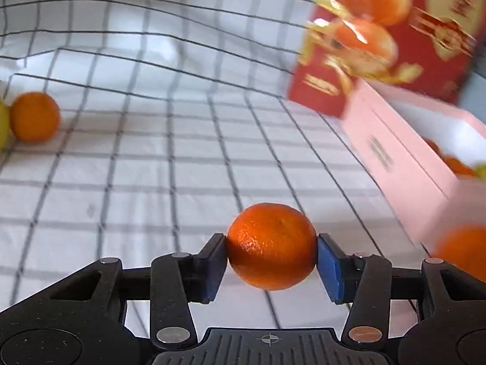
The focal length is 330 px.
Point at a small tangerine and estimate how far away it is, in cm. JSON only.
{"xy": [271, 245], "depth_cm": 13.6}
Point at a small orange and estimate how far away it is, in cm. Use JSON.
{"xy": [34, 116], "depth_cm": 21.2}
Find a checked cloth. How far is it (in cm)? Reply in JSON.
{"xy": [136, 179], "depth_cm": 22.8}
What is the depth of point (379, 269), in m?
0.095
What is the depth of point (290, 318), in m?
0.165
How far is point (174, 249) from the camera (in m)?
0.186
